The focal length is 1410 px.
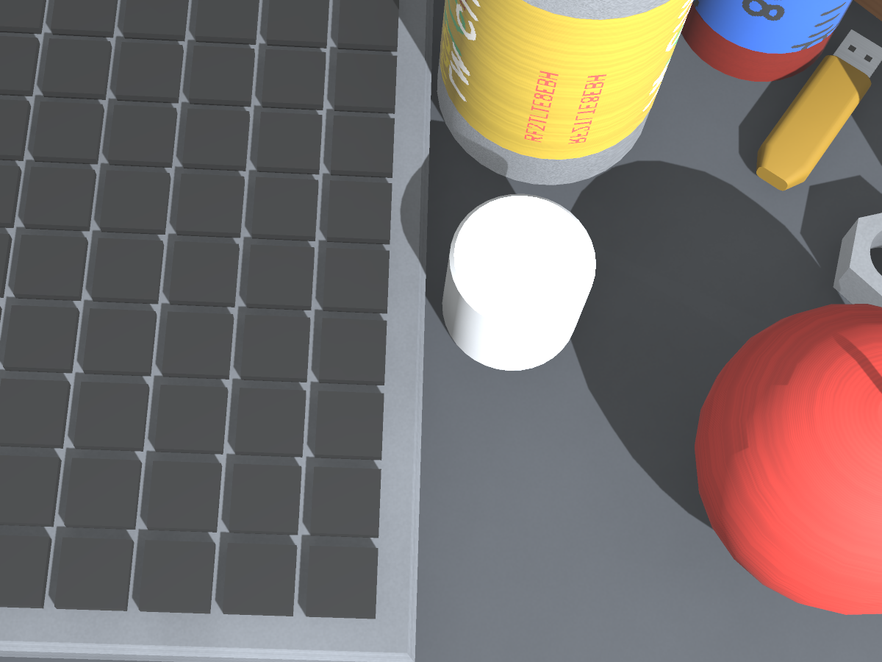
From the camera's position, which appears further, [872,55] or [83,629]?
[872,55]

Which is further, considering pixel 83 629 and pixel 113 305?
pixel 113 305

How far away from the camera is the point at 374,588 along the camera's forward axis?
326 mm

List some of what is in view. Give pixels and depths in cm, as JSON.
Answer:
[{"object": "USB stick", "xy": [818, 112], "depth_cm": 38.8}]

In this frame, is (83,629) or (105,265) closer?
(83,629)

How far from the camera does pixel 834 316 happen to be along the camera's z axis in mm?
316

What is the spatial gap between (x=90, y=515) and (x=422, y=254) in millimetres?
104

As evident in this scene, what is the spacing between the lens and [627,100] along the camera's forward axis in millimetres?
351

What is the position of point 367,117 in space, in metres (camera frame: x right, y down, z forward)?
(-0.019, -0.056, 0.370)

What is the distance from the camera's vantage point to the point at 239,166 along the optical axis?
363mm

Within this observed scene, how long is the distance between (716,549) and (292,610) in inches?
4.20

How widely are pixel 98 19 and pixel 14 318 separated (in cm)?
8.7

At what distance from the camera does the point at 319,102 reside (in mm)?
371

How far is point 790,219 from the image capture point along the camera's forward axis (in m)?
0.386

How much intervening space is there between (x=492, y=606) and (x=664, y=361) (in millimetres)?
79

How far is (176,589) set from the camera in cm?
32.4

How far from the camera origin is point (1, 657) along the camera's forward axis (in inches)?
13.09

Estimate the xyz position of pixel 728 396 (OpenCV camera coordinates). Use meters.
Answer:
(0.065, 0.015, 0.317)
